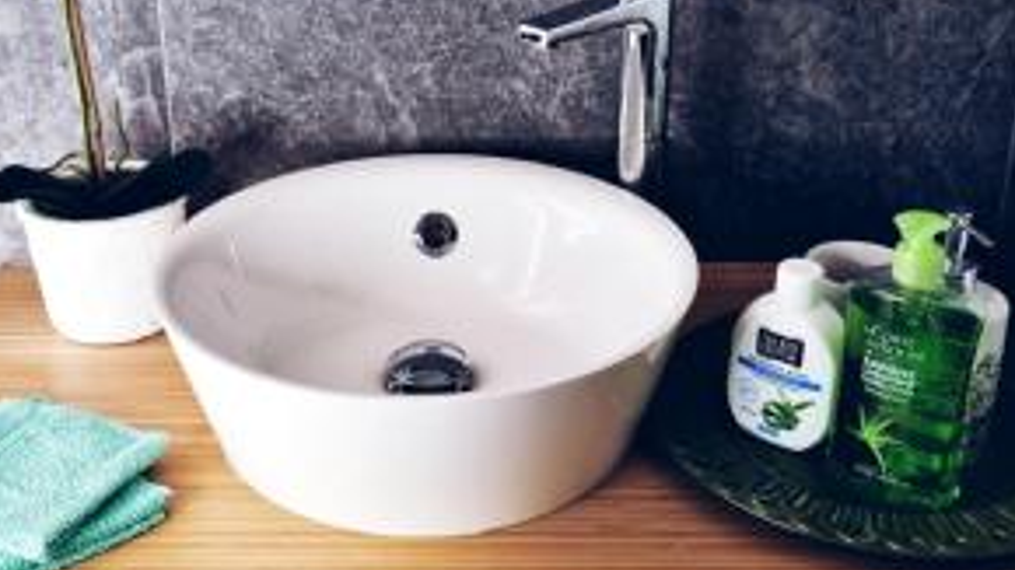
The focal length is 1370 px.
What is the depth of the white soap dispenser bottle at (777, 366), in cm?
95.0
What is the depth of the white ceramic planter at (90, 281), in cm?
112.9
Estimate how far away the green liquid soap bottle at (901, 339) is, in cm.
90.8
